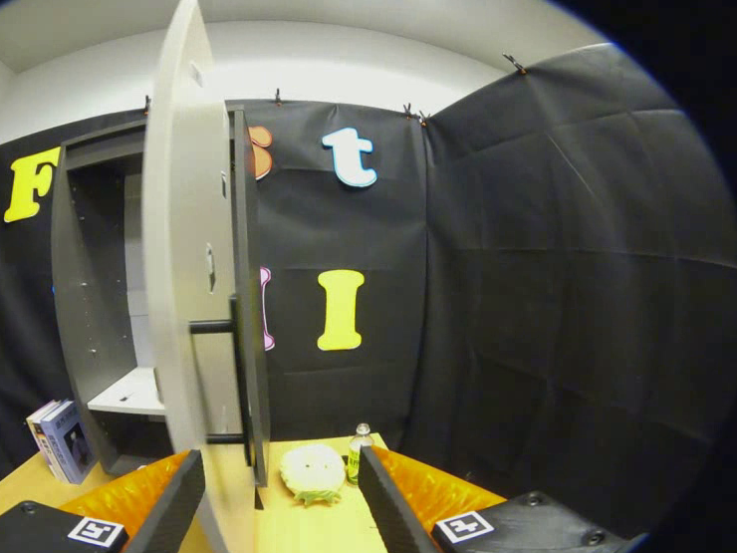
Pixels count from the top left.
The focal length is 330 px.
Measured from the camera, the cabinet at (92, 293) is 0.49 m away.
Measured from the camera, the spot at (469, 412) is 0.95 m away.
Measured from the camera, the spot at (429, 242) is 1.15 m away.
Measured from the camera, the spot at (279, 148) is 0.96 m away.
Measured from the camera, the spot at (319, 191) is 1.01 m away.
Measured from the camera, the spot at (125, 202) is 0.65 m away.
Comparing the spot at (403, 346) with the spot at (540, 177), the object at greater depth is the spot at (403, 346).
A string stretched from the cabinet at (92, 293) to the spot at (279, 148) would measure 0.75 m.
